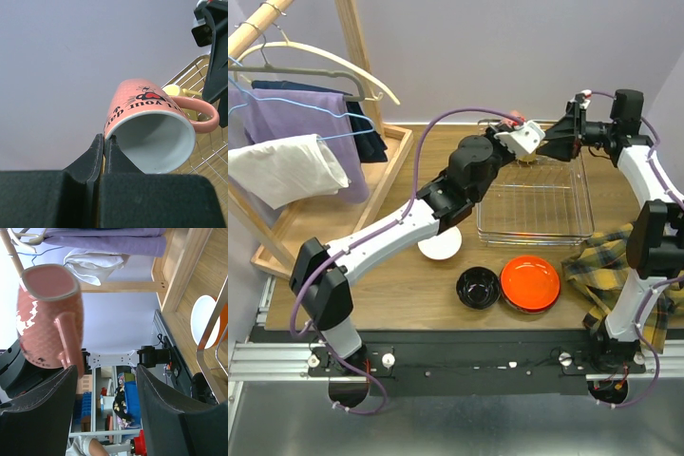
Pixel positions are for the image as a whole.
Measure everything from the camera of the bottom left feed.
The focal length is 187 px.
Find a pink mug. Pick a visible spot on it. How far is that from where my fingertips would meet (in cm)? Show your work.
Where the fingertips would meet: pixel (106, 367), depth ≈ 14.9 cm
Pink mug: pixel (49, 318), depth ≈ 14.8 cm
Ahead = object depth - fingertip depth = 14.8 - 14.9 = -0.1 cm
Right of the fingertips ≈ -4.6 cm
Down from the fingertips ≈ -3.9 cm
Straight-line distance = sqrt(ahead^2 + right^2 + down^2) = sqrt((-0.1)^2 + (-4.6)^2 + (-3.9)^2) = 6.0 cm
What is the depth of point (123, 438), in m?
2.138
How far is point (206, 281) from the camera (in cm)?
49.7
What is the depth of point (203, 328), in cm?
46.3
